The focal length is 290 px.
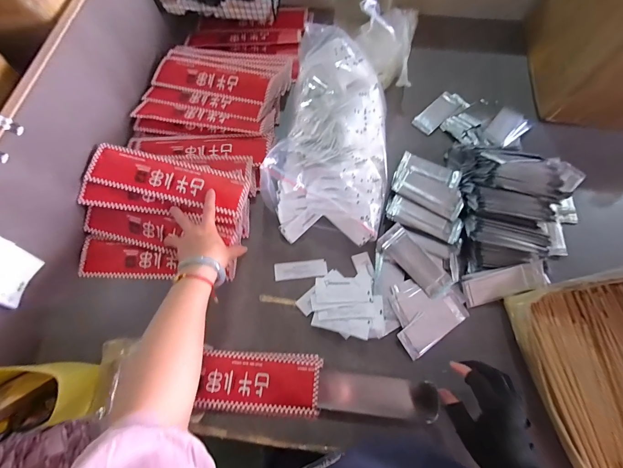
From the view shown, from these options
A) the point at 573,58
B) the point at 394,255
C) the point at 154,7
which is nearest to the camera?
the point at 394,255

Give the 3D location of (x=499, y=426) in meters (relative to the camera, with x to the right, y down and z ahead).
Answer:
(0.228, 0.234, 0.354)

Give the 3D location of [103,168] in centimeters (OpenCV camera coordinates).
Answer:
(-36.8, -11.5, 51.6)

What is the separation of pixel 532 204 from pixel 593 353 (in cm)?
24.2

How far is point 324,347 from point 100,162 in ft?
1.662

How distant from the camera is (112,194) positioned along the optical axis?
0.514 m

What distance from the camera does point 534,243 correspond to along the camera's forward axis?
1.511 ft

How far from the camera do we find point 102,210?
20.68 inches

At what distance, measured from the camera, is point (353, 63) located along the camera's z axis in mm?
512

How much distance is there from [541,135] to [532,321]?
0.405 meters

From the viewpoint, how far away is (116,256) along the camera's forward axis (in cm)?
52.9

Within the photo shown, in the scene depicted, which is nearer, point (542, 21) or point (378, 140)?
point (378, 140)

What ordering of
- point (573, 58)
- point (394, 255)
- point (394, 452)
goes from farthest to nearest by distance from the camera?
point (573, 58) → point (394, 255) → point (394, 452)

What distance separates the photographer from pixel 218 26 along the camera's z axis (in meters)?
0.737

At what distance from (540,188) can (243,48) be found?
690mm

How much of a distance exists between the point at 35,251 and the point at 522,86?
0.988 m

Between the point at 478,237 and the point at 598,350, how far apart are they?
0.790 feet

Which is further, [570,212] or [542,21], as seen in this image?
[542,21]

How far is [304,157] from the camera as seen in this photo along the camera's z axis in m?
0.515

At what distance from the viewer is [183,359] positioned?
348 mm

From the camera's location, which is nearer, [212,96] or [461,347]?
[461,347]

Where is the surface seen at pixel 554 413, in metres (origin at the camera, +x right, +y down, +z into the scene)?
(0.344, 0.255, 0.413)

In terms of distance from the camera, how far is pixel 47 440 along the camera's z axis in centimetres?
84.5
